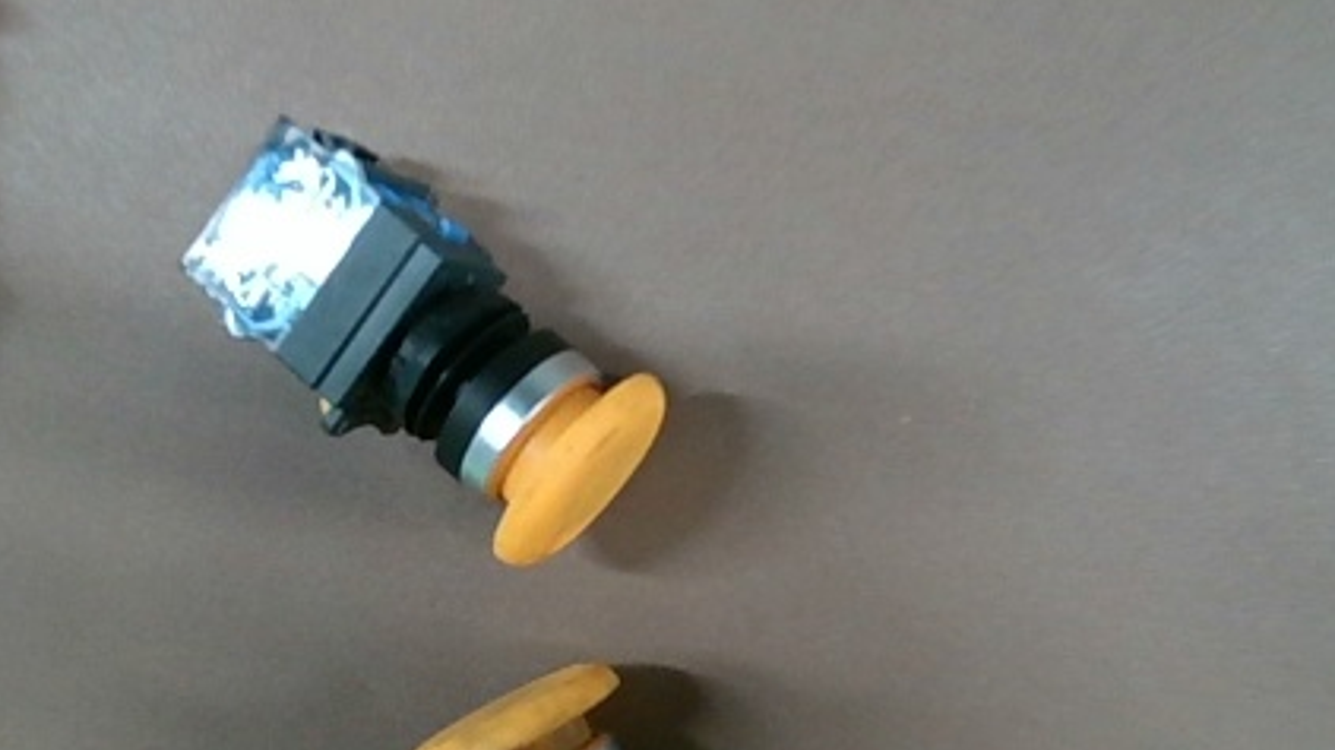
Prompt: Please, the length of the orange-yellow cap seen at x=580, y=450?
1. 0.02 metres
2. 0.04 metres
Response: 2

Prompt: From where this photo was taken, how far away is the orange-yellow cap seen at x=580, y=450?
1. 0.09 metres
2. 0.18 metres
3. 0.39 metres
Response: 2

